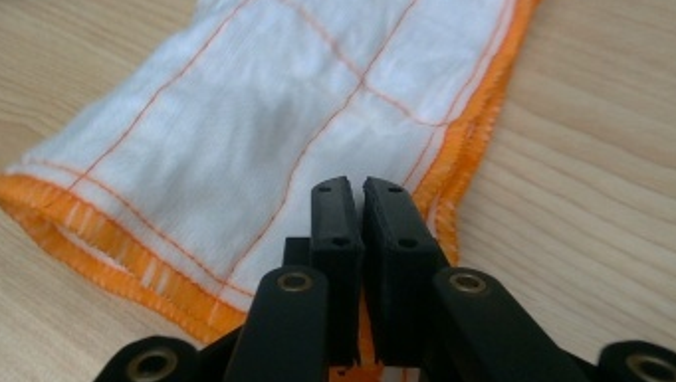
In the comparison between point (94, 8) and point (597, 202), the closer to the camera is point (597, 202).
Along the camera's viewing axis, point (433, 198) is thirteen centimetres out.
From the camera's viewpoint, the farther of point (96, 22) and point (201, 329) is point (96, 22).
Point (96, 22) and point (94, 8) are one centimetre apart.
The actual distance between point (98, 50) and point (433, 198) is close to fifteen centimetres.
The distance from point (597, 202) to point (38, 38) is twenty-three centimetres.
